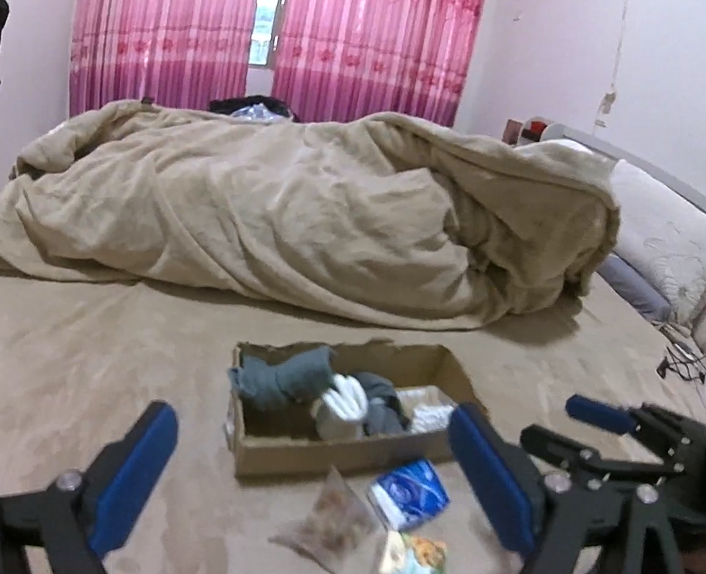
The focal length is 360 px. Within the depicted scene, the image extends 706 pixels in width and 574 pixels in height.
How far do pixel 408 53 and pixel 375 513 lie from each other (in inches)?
116.36

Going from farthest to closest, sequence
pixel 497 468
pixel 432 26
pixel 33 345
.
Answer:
pixel 432 26 > pixel 33 345 > pixel 497 468

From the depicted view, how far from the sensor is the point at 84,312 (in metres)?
0.397

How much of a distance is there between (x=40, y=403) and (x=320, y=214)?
0.439 meters

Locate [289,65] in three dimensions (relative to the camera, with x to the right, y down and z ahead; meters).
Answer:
(-0.415, -1.628, 2.251)

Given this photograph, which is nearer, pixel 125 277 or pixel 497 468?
pixel 497 468

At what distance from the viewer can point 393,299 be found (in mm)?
539

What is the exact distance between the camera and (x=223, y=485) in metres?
0.274

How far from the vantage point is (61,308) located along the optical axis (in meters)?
0.387

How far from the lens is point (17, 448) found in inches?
8.21

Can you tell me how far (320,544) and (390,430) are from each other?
0.476ft

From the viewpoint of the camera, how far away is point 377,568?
0.234m

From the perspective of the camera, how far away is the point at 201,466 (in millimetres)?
283

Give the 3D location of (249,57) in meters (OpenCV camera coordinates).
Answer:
(-0.693, -1.688, 2.158)

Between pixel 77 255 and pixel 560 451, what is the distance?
0.624 m

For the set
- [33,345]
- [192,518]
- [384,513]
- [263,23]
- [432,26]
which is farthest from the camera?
[432,26]

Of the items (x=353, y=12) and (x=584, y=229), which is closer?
(x=584, y=229)

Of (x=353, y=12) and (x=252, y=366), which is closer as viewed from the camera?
(x=252, y=366)

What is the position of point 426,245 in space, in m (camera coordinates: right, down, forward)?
(0.108, -0.060, 0.519)

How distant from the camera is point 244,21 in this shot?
6.483ft

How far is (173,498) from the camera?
0.246 meters

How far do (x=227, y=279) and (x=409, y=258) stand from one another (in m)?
0.259

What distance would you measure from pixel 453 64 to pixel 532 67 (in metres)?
0.730
